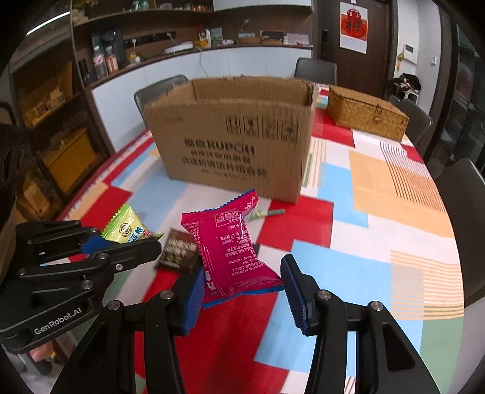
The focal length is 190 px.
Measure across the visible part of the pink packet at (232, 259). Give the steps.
True size: about 5.7 cm
Opposite edges: (219, 207), (242, 294)
Size in the image = sqrt((242 - 219)^2 + (294 - 207)^2) = 90 px
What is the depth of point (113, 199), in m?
0.31
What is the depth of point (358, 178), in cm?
30.5
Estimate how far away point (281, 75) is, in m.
1.55
